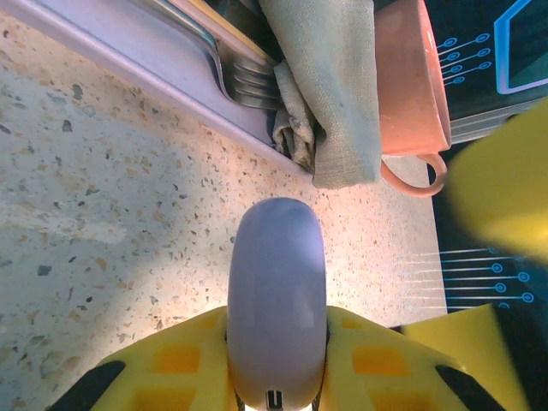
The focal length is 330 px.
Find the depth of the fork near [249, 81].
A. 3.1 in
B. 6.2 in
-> B. 6.2 in
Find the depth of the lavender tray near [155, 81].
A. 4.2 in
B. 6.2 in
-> A. 4.2 in
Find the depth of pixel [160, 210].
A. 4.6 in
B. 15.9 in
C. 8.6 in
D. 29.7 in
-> A. 4.6 in
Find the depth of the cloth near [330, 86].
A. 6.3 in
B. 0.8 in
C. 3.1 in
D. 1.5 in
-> A. 6.3 in
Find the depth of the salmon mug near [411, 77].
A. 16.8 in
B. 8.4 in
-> B. 8.4 in
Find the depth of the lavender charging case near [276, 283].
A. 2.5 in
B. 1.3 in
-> A. 2.5 in
